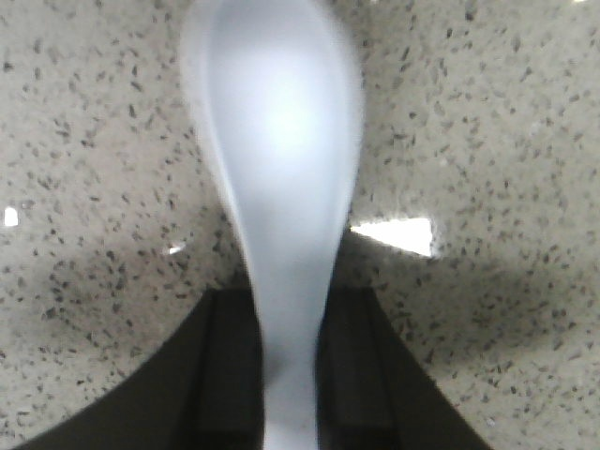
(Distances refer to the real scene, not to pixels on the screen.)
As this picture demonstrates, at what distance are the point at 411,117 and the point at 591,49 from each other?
44mm

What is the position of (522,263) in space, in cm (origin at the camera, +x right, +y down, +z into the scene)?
(6.0, 1.5, 11.9)

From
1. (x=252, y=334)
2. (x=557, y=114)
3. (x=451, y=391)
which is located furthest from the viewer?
(x=451, y=391)

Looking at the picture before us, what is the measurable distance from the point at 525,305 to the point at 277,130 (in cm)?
7.9

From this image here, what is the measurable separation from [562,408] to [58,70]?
15.7 cm

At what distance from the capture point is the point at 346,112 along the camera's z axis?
0.343ft

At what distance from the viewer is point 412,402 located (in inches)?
2.69

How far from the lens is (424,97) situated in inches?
4.33

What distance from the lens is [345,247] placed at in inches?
4.77

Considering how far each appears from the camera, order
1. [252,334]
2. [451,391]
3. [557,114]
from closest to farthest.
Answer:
1. [252,334]
2. [557,114]
3. [451,391]

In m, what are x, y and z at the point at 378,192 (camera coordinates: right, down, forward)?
(0.022, -0.003, 0.114)

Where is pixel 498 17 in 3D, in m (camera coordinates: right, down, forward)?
(0.048, -0.043, 0.107)

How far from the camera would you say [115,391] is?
0.071 metres

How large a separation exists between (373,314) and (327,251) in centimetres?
1.9

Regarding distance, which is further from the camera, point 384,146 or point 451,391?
point 451,391

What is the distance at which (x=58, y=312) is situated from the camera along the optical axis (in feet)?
0.406

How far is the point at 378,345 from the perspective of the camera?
8.4 centimetres

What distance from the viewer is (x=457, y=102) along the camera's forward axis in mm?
110

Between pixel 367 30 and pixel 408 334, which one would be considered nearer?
pixel 367 30

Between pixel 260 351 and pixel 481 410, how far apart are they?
0.082 meters

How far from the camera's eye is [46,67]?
111mm

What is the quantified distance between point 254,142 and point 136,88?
0.032m

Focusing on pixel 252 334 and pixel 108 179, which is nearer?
pixel 252 334
